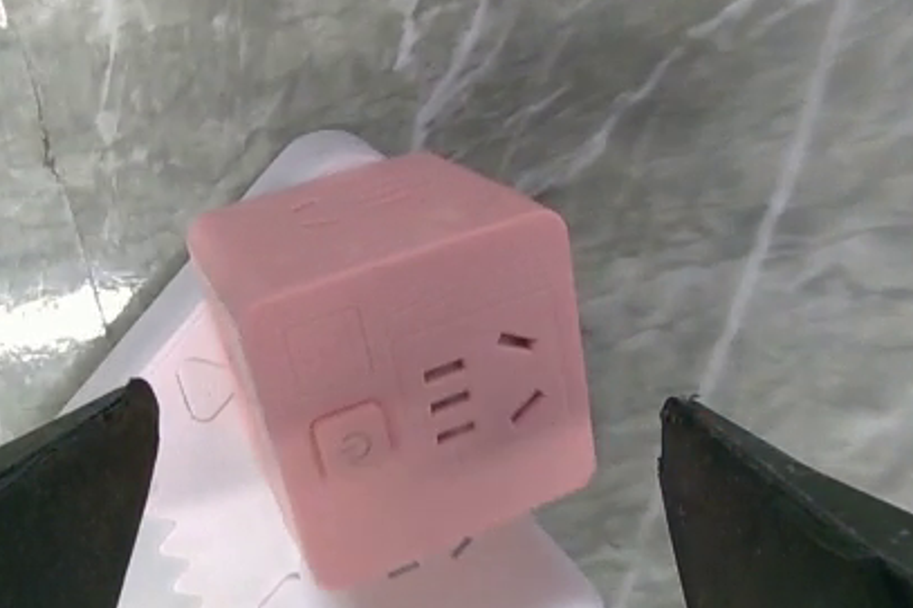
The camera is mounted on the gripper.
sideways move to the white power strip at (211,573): 0.050 m left.
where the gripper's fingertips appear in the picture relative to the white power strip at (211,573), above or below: Above.
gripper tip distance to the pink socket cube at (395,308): 0.019 m.
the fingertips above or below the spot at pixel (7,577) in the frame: Above.
